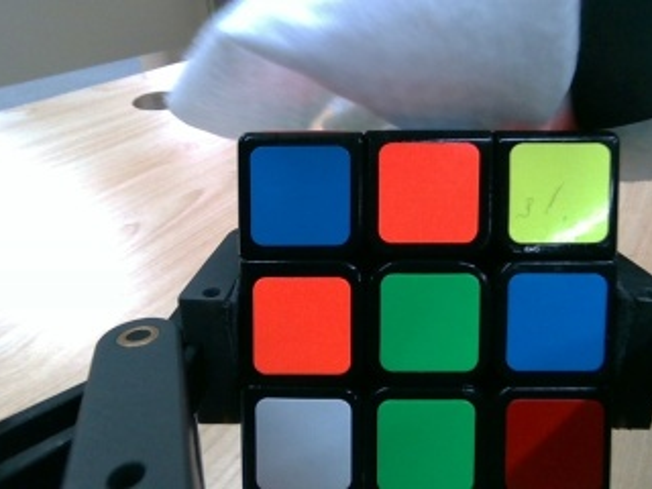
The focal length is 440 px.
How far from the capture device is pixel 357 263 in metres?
0.072

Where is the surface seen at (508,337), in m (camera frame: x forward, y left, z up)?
(0.068, -0.029, -0.015)

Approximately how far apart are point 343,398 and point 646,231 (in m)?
0.294

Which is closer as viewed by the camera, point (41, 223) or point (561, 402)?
point (561, 402)

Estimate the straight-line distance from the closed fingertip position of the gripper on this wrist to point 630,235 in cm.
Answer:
24.2

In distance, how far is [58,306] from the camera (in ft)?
0.757

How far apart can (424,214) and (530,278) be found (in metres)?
0.019

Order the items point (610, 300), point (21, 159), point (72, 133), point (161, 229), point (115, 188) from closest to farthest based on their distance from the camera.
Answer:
point (610, 300) → point (161, 229) → point (115, 188) → point (21, 159) → point (72, 133)

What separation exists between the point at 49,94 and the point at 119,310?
157.1cm

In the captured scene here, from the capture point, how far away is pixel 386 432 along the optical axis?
72 mm

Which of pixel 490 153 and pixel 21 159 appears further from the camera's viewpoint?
pixel 21 159

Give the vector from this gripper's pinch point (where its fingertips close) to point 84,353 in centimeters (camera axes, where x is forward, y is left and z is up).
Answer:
(9.6, 12.8, -4.3)

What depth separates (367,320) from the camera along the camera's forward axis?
71mm

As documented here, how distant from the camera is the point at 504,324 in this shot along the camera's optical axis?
0.068 metres

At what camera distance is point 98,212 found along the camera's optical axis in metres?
0.294

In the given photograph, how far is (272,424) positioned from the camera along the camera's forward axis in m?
0.074

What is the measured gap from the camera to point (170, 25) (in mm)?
1695

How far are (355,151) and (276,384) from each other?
4.0 cm

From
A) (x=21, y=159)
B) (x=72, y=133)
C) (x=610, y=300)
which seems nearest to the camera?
(x=610, y=300)

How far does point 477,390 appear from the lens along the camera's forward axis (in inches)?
2.72

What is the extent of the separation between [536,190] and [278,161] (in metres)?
0.041

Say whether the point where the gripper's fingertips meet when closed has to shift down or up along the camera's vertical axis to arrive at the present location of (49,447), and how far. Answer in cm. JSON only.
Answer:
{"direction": "down", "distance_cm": 2.2}

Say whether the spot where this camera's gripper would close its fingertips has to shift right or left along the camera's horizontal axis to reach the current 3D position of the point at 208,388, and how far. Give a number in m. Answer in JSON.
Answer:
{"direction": "left", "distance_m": 0.039}

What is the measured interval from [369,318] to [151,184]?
0.288 m

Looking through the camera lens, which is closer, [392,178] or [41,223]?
[392,178]

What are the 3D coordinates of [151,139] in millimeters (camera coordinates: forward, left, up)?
(378, 144, 88)

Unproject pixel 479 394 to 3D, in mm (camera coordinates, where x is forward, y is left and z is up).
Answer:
(69, -25, -24)
